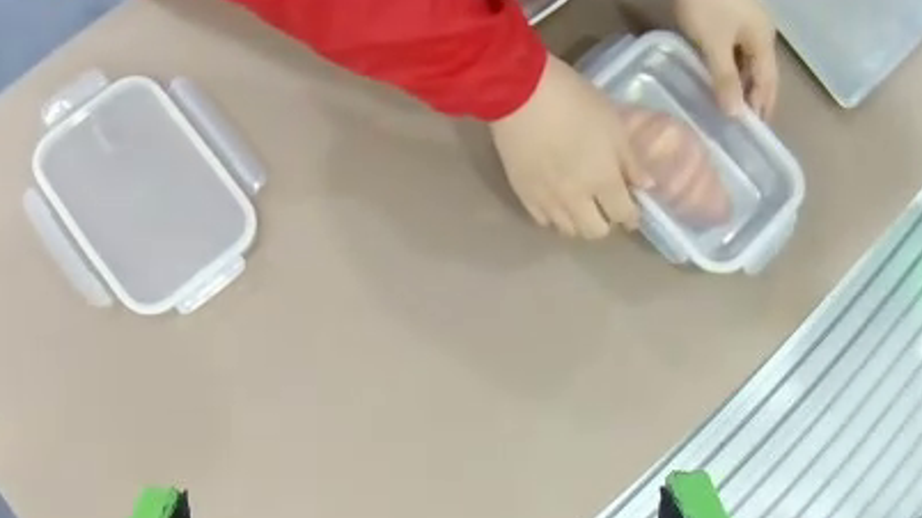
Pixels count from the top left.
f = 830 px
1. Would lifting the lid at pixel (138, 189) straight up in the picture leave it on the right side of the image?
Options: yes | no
no
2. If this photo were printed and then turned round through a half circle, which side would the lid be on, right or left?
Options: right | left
right
